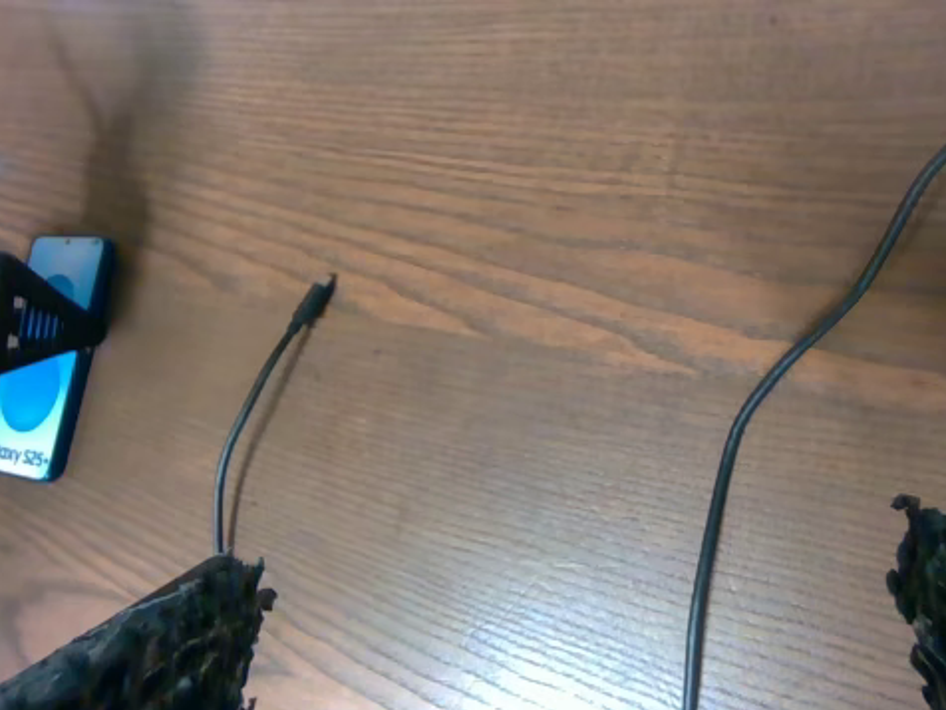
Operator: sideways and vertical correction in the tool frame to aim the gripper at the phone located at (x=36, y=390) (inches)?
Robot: Move 12.6in left and 4.4in down.
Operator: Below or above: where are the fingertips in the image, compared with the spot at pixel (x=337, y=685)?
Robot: In the image, the fingertips are above the spot at pixel (x=337, y=685).
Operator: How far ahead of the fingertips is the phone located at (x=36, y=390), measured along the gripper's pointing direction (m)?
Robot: Around 0.275m to go.
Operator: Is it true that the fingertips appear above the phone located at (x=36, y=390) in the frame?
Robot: No.
